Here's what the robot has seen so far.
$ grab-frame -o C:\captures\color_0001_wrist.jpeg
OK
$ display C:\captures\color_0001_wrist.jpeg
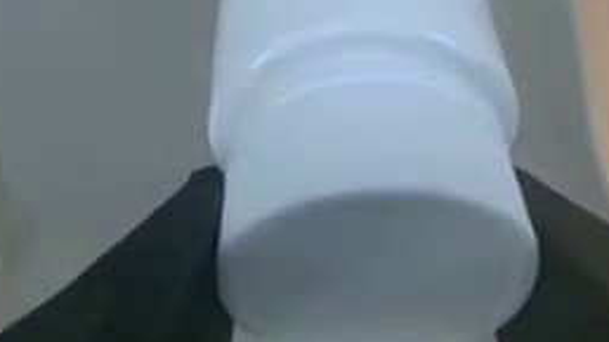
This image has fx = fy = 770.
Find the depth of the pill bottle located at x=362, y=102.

3.1 inches.

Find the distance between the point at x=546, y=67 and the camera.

7.0 inches.

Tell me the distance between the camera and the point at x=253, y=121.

3.4 inches.

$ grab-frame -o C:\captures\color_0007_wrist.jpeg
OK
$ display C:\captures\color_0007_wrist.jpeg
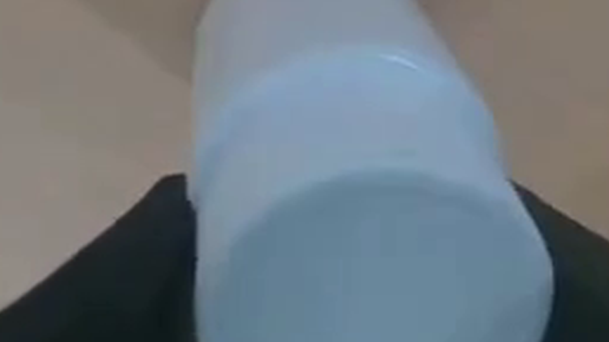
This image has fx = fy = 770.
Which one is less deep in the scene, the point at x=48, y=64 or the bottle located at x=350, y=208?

The bottle located at x=350, y=208.

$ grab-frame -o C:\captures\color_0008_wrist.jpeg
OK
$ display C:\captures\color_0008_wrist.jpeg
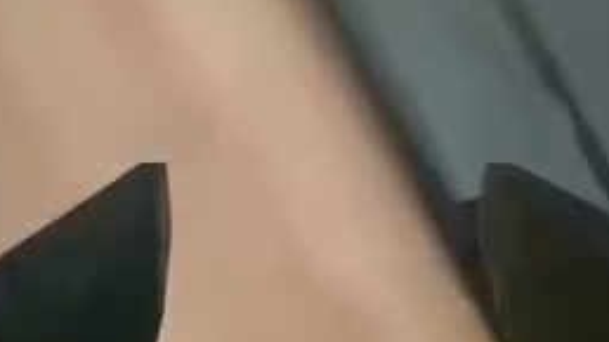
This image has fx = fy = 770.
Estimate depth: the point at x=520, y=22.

76.1 inches.

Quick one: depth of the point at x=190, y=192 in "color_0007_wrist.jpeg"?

3.6 inches.

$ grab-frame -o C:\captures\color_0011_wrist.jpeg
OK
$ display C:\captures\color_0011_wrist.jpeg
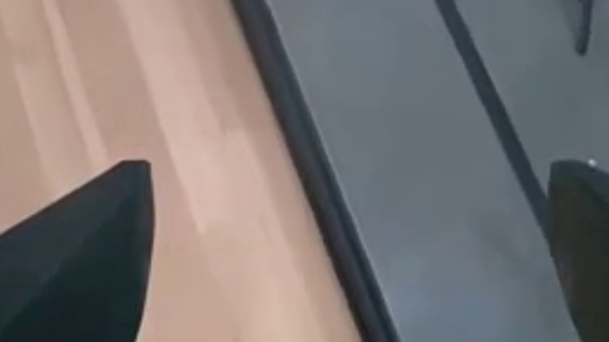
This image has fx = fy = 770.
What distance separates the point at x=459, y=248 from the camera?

72.7 inches.

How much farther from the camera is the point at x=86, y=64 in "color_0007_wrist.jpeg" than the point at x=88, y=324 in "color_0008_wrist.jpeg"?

2.6 inches.

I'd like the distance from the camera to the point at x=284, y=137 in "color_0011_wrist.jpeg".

24.4 inches.

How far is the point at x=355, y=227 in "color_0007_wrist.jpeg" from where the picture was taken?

2.9 inches.

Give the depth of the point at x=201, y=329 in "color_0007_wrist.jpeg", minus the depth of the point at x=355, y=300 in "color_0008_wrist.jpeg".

-16.6 inches.

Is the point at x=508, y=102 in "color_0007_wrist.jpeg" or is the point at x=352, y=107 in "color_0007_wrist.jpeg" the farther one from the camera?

The point at x=508, y=102 in "color_0007_wrist.jpeg".

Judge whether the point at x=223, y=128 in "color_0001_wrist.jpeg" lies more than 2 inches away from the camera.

Yes.

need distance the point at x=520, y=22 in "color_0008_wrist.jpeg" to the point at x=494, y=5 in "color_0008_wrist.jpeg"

3.5 inches.

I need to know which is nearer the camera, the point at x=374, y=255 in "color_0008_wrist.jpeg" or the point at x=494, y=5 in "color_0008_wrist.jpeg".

The point at x=374, y=255 in "color_0008_wrist.jpeg".

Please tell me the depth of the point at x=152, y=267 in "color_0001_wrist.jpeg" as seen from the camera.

2.9 inches.

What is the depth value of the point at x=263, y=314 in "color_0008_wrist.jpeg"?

18.2 inches.

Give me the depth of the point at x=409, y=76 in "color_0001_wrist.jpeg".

3.3 inches.

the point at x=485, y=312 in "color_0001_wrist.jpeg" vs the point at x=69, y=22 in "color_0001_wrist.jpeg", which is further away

The point at x=69, y=22 in "color_0001_wrist.jpeg".

